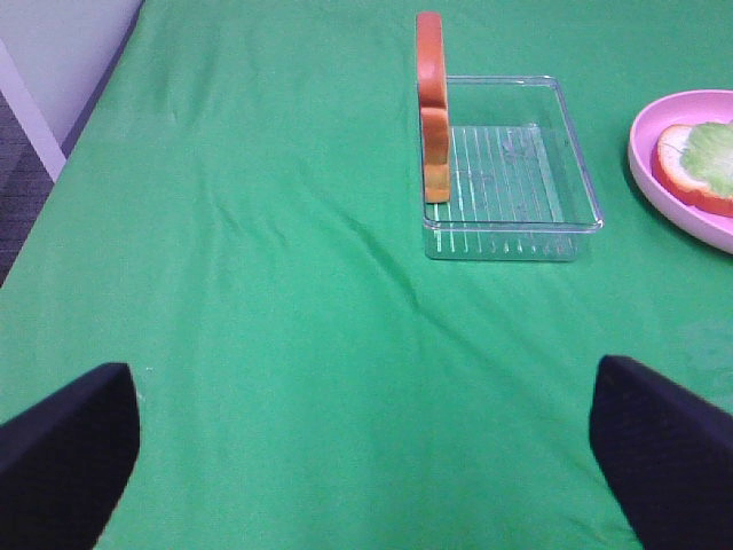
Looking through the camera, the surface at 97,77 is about 0.635 meters away.
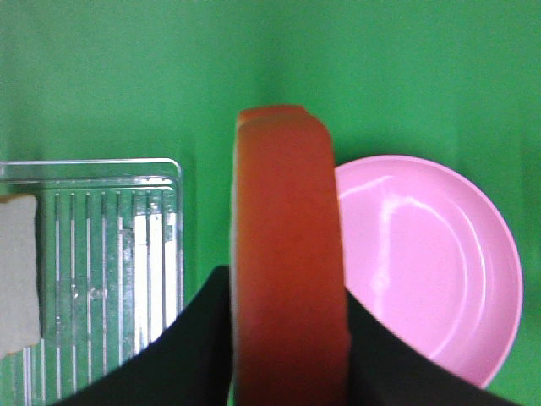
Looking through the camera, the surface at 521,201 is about 0.369 meters away.
